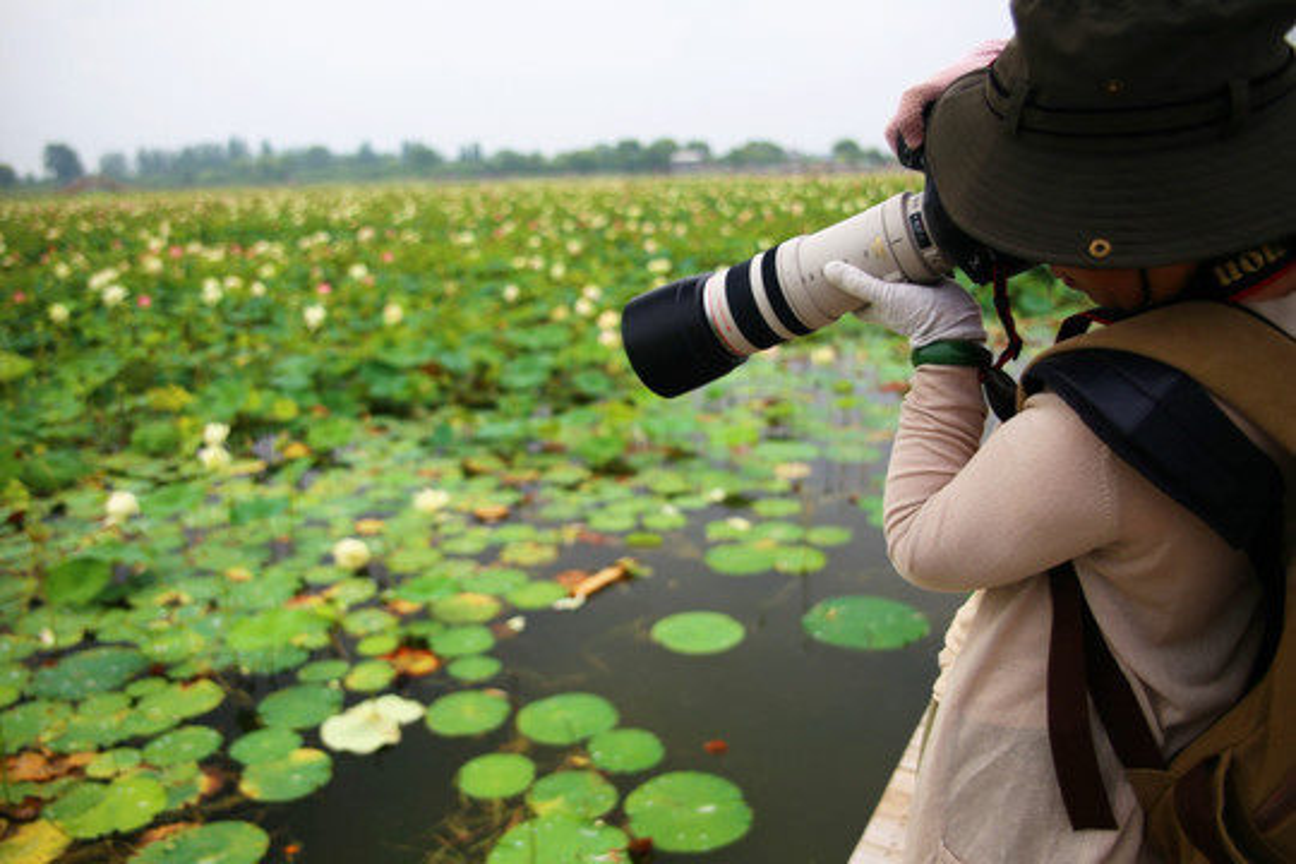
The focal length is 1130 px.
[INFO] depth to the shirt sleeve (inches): 26.9
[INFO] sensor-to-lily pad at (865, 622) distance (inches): 69.8
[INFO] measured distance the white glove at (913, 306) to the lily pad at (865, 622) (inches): 42.2
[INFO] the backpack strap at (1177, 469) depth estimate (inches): 24.7
